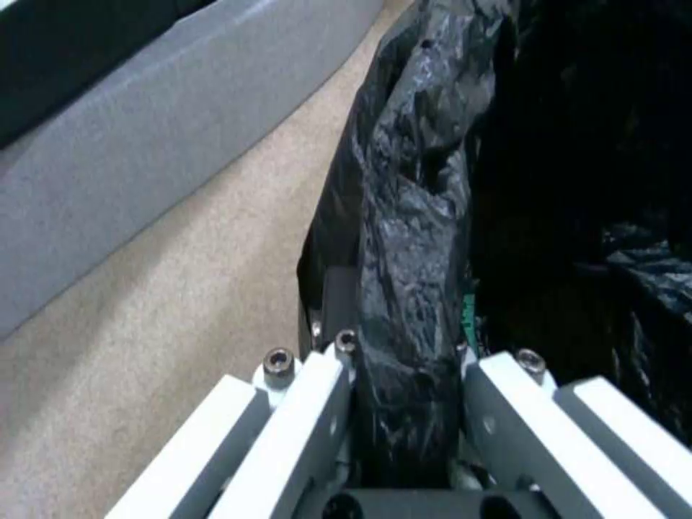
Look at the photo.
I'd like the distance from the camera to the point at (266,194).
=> 592 mm.
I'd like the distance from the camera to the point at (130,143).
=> 456 mm.
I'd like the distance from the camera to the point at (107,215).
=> 481 mm.
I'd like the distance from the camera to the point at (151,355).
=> 456 mm.
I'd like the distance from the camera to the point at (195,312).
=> 487 mm.
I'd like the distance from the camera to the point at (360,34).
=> 789 mm.
